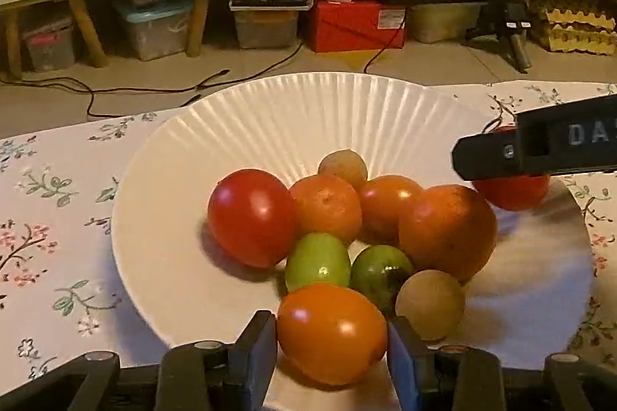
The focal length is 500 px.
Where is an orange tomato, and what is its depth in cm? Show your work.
Location: (332, 333)
Opposite edges: (292, 293), (367, 369)
Apparent size = √((367 - 292)² + (369 - 293)²) = 107 px
Actual size ≈ 3.2 cm
Depth = focal length · actual size / apparent size = 500 · 3.2 / 107 = 15.0 cm
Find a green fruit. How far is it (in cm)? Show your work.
Location: (317, 258)
Opposite edges: (286, 264), (348, 258)
Apparent size = √((348 - 286)² + (264 - 258)²) = 62 px
Actual size ≈ 2.4 cm
Depth = focal length · actual size / apparent size = 500 · 2.4 / 62 = 19.4 cm
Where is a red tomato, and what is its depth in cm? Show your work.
Location: (250, 206)
Opposite edges: (214, 188), (292, 246)
Apparent size = √((292 - 214)² + (246 - 188)²) = 97 px
Actual size ≈ 3.8 cm
Depth = focal length · actual size / apparent size = 500 · 3.8 / 97 = 19.6 cm
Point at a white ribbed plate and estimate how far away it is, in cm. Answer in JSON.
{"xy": [279, 124], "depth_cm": 26.6}
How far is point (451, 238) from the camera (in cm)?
19.5
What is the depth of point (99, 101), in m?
0.93
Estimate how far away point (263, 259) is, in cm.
19.7
